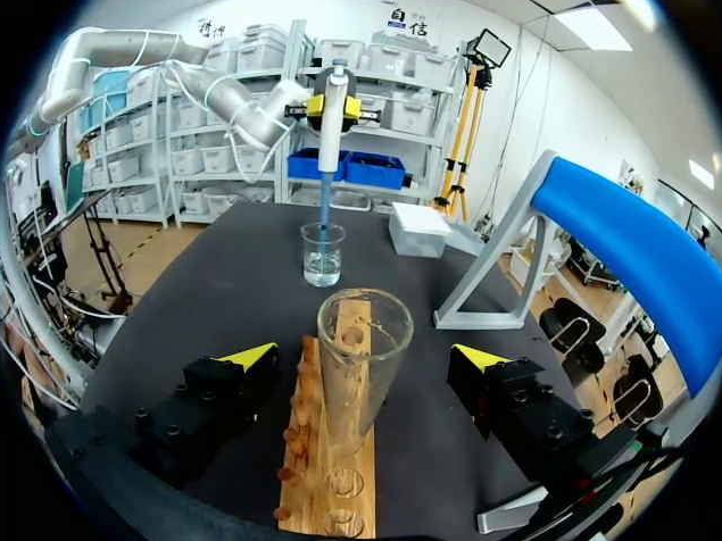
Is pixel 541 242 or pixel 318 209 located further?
pixel 318 209

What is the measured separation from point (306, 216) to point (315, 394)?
46.1cm

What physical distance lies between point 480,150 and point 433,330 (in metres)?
2.303

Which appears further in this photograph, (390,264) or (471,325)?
(390,264)

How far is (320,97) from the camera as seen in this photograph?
0.735 feet

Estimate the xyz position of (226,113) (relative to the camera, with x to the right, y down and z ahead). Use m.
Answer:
(-0.311, -0.357, 0.397)

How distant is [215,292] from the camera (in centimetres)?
32.2

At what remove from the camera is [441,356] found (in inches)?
11.24

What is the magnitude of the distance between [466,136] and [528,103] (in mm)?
932

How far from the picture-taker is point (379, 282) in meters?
0.398

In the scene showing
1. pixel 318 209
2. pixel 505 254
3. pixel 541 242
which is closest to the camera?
pixel 541 242

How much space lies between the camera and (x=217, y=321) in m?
0.280

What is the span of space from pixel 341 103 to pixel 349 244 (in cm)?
29.9

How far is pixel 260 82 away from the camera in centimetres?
149.4

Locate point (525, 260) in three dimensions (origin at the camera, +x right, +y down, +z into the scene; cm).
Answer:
(143.9, -7.4, 174.0)

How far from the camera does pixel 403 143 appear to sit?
6.398ft

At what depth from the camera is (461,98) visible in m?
1.279

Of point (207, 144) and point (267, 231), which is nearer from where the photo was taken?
point (267, 231)

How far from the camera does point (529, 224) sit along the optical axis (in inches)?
92.04

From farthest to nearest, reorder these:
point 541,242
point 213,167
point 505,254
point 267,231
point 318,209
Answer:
point 505,254 → point 213,167 → point 318,209 → point 267,231 → point 541,242

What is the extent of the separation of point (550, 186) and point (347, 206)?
6.323ft

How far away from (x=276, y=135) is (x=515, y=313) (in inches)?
22.83

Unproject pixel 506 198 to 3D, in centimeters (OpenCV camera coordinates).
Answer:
(161.4, -79.4, 222.5)
